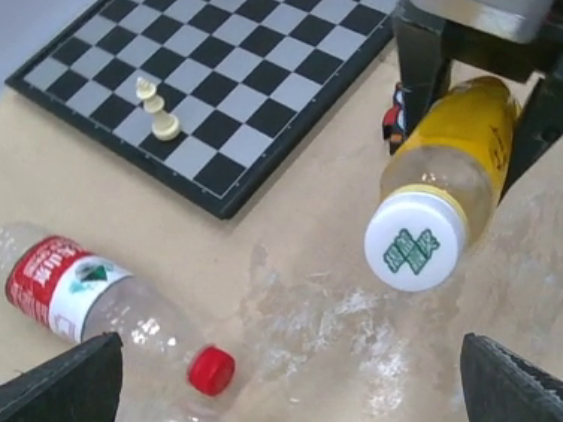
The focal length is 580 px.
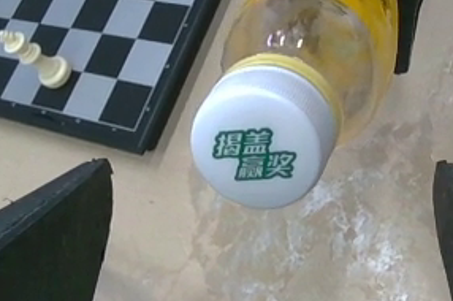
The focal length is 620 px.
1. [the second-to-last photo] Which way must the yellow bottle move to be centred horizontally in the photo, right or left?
left
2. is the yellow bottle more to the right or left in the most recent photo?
right
